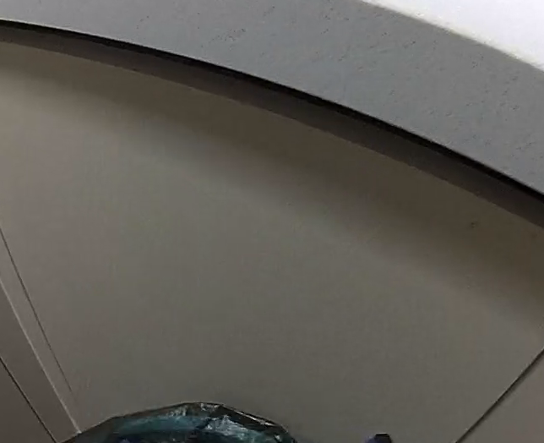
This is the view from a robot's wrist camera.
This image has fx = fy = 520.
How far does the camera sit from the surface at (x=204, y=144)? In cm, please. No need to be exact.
24
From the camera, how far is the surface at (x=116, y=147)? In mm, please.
268
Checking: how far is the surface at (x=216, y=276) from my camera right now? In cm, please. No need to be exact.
30
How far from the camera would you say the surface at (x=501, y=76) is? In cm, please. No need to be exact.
13
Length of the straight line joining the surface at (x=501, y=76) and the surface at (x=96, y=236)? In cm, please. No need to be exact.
27
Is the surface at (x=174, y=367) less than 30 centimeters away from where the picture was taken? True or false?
False.
